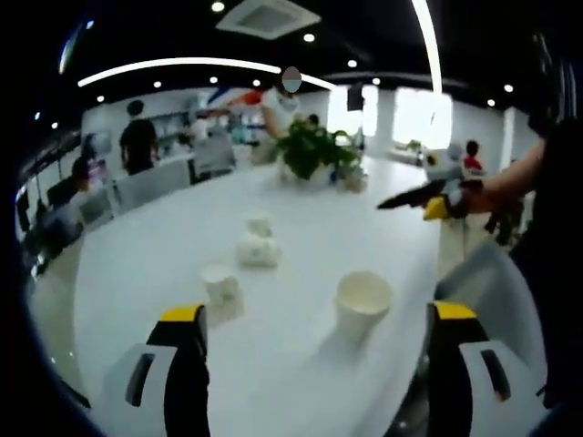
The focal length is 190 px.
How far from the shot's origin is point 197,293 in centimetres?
32.2

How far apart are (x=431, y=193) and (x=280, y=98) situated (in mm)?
1479

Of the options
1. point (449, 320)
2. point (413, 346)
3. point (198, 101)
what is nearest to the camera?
point (449, 320)

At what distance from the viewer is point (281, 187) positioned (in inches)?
35.90

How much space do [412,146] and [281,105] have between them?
354.7 centimetres

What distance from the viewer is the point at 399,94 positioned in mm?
3884

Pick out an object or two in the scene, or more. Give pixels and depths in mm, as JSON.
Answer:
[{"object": "white table", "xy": [273, 382], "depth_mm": 192}, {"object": "potted plant", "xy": [314, 150], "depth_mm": 738}]

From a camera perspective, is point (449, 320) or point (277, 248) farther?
point (277, 248)

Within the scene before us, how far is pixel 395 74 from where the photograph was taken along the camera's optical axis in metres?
3.21

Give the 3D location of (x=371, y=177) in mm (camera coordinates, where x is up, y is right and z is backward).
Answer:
(283, 364, -1130)

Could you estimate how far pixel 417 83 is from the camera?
3.46m

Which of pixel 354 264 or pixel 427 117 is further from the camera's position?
pixel 427 117

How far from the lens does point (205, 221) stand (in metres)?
0.59

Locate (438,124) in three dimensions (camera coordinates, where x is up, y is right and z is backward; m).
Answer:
(2.518, 3.195, -3.642)

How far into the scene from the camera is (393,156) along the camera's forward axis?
126.75 inches

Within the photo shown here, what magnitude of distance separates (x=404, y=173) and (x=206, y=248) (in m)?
1.43

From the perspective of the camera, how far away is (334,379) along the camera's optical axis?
0.656 ft

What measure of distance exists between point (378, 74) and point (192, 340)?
5153 mm
